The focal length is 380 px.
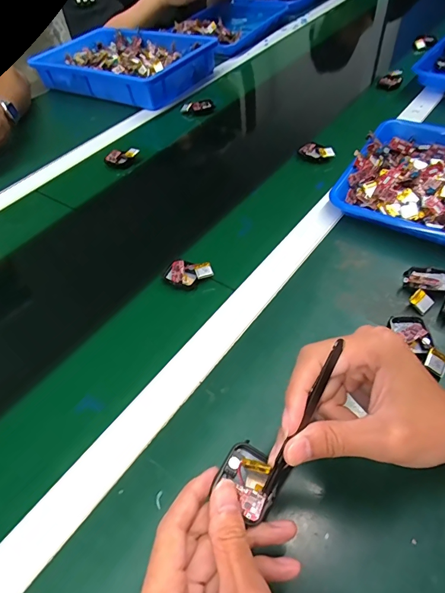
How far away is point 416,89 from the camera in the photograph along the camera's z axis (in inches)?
28.66

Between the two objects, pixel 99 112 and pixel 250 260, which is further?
pixel 99 112

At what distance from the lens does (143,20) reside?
95.0 cm

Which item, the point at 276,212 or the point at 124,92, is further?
the point at 124,92

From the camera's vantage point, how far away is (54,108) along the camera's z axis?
815 millimetres

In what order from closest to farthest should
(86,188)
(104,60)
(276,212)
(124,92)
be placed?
(276,212) → (86,188) → (124,92) → (104,60)

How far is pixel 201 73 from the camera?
32.38 inches

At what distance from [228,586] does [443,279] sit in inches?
14.40

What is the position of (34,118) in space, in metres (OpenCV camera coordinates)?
(-0.395, -0.373, 0.791)

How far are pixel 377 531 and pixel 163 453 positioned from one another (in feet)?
0.578

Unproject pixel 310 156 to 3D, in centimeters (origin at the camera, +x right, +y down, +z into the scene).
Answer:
(13.9, -22.2, 59.7)

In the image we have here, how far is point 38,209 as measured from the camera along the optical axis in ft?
1.954

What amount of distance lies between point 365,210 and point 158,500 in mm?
391

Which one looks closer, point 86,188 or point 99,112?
point 86,188

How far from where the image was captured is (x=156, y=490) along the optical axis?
308 mm

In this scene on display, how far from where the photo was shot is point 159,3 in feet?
3.049

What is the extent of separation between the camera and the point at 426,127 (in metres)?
0.573

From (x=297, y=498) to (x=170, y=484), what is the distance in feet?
0.336

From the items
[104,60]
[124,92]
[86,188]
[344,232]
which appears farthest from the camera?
[104,60]

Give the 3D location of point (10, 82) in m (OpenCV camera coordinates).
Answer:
(-0.421, -0.427, 0.751)

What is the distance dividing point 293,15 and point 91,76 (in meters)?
0.610

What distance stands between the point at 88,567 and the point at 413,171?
0.553 metres

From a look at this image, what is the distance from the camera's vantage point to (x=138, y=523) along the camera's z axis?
29.3 cm
